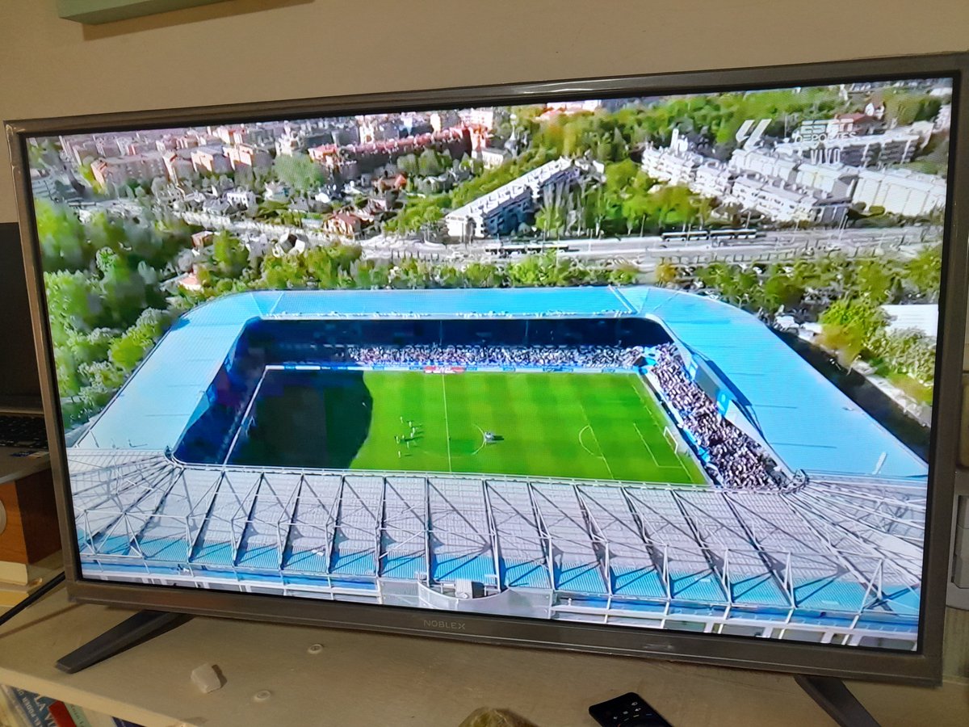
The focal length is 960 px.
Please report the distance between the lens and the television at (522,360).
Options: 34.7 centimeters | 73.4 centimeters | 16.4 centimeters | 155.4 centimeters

73.4 centimeters

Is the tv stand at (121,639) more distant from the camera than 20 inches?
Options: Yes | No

Yes

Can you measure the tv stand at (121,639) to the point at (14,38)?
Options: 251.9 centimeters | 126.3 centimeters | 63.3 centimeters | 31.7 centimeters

63.3 centimeters

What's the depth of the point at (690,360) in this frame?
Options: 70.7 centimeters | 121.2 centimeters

70.7 centimeters

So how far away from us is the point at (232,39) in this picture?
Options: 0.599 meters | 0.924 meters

0.924 meters

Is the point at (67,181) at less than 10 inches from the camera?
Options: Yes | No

No

